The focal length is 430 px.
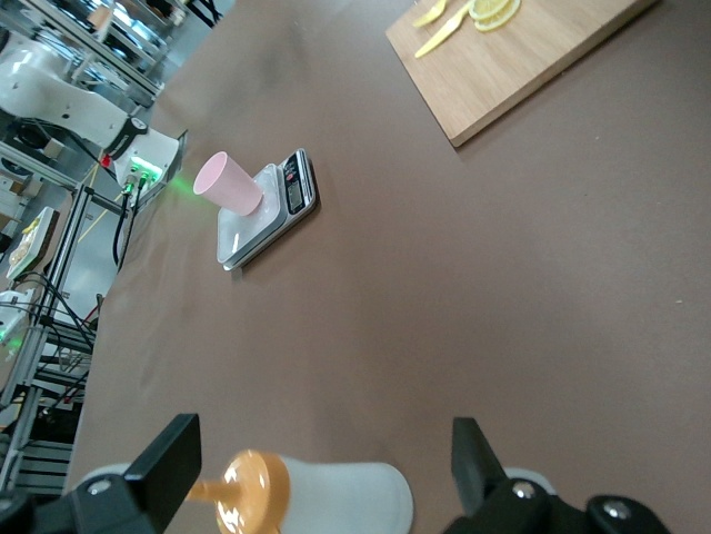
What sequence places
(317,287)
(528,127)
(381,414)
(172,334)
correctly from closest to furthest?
(381,414)
(528,127)
(317,287)
(172,334)

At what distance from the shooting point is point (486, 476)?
0.372 ft

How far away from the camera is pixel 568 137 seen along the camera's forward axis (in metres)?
0.421

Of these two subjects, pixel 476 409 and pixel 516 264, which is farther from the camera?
pixel 516 264

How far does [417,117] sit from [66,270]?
167.0cm

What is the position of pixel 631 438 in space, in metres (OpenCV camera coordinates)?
(0.184, 0.114, 0.287)

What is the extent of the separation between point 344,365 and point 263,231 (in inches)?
10.63

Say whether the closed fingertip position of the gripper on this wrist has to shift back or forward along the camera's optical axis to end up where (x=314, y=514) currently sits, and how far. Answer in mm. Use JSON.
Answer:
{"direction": "forward", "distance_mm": 96}

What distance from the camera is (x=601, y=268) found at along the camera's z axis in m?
0.347

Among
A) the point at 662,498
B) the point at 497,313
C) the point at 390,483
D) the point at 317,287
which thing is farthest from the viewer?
the point at 317,287

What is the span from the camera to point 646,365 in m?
0.299

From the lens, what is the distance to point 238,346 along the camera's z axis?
24.34 inches

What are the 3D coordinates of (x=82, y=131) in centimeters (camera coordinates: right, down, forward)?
(-68.2, -33.9, 105.4)

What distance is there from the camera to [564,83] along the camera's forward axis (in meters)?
0.452

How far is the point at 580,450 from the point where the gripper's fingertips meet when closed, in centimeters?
22.9

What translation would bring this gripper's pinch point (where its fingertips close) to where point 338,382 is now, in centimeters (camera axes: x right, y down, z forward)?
(-1.1, 6.4, 30.7)

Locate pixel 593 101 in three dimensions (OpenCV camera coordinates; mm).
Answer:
(232, -164, 419)

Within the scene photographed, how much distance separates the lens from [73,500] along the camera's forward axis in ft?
0.331

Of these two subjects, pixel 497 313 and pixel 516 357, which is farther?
pixel 497 313

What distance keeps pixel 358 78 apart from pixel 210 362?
0.526 meters

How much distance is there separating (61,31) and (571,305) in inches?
72.60

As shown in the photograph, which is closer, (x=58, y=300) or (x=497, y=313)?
(x=497, y=313)

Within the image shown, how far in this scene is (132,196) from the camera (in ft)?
3.879

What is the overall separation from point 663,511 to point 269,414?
0.392 metres

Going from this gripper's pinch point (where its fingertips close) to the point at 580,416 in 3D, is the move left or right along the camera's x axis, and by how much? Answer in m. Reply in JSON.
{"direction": "right", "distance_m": 0.173}

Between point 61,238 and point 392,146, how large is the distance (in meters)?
1.740

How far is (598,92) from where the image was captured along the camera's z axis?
0.421m
